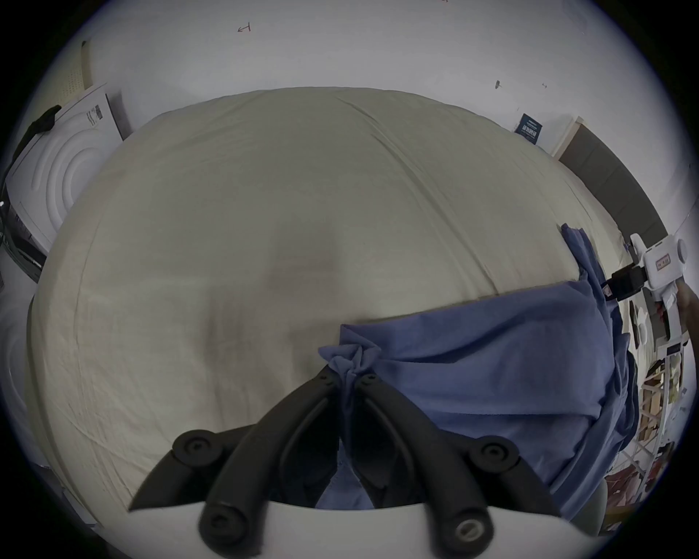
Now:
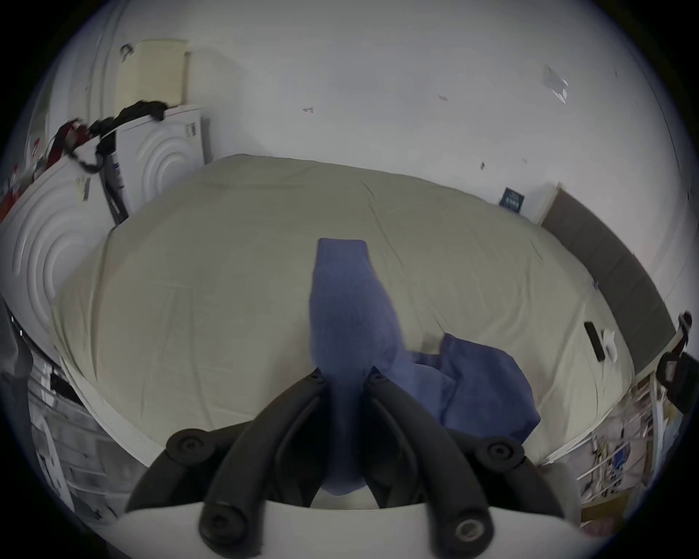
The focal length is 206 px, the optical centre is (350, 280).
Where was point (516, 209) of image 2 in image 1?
[533, 139]
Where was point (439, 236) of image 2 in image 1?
[503, 195]
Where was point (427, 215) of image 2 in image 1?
[467, 152]
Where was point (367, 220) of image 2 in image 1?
[377, 170]
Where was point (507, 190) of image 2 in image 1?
[524, 117]
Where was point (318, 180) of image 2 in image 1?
[266, 111]
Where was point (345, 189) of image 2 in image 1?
[316, 115]
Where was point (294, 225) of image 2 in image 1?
[212, 224]
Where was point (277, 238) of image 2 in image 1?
[177, 281]
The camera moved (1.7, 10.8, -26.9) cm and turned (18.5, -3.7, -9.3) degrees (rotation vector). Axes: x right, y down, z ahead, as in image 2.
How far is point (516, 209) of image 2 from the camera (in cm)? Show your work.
Same point in image 1: (533, 139)
Lens distortion: too large to triangulate
Depth by eye ≈ 101.0 cm
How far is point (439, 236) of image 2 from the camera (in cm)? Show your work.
Same point in image 1: (503, 195)
Lens distortion: too large to triangulate
Depth by eye ≈ 51.2 cm
